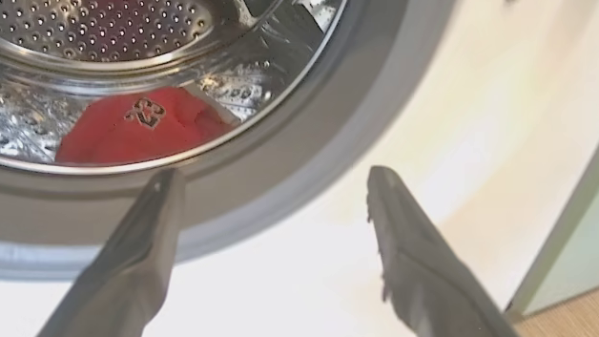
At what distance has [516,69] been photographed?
268mm

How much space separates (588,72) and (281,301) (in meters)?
0.25

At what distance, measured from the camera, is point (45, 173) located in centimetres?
28.9

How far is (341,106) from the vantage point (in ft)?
0.87

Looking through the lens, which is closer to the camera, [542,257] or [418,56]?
[418,56]

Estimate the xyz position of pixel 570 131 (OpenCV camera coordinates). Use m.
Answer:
(0.174, -0.024, 0.302)

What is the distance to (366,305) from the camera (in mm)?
387

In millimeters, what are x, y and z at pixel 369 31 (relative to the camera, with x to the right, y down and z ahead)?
(36, -71, 240)

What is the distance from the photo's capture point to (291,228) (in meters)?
0.31

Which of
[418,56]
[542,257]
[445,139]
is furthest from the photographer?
[542,257]

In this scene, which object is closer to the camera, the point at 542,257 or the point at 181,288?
the point at 181,288

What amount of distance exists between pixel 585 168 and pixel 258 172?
0.774 ft

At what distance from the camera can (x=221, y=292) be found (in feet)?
1.08

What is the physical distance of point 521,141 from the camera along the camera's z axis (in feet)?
0.96

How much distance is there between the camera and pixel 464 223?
338 millimetres

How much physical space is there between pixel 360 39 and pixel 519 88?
10.3 cm

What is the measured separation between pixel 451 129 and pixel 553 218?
15.1cm
